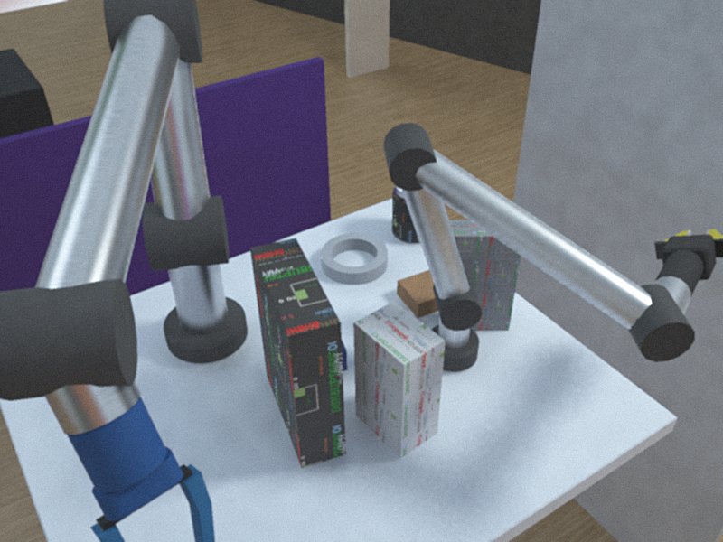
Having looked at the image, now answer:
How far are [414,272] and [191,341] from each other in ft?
1.240

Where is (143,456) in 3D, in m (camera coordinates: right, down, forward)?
(-0.183, 0.156, 0.609)

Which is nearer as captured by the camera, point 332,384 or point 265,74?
point 332,384

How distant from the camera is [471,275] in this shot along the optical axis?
100.8 centimetres

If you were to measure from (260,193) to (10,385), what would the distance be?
0.978m

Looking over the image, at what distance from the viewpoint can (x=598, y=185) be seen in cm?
136.5

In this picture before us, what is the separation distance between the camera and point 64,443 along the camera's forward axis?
0.920 metres

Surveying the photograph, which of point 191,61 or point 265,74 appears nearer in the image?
point 191,61

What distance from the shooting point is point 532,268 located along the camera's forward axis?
161.9 centimetres

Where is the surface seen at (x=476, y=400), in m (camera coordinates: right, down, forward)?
(0.153, 0.173, 0.967)

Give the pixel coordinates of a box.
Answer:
(398,377)

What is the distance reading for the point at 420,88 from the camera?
3690 millimetres

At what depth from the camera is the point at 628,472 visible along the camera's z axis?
1587 millimetres

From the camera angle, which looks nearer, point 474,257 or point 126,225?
point 126,225

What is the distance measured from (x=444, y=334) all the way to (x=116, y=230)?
493 mm

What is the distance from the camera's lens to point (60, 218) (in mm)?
651

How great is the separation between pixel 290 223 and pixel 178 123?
28.77 inches

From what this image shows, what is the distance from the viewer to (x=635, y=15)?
1169 millimetres
